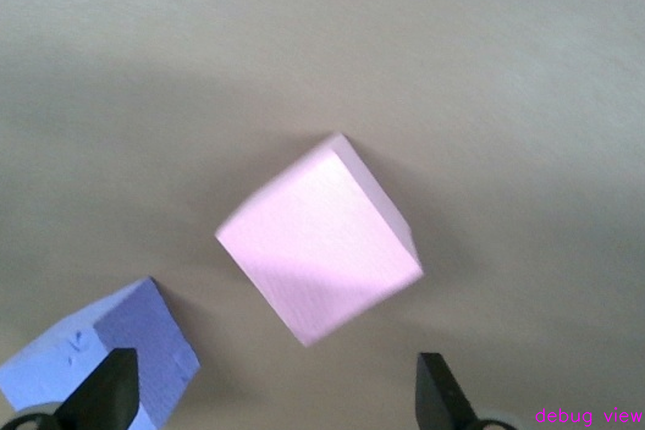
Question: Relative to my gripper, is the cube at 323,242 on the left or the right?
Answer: Right.

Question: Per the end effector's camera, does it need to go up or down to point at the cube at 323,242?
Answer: Up.

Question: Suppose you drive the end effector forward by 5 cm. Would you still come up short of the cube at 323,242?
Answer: No.

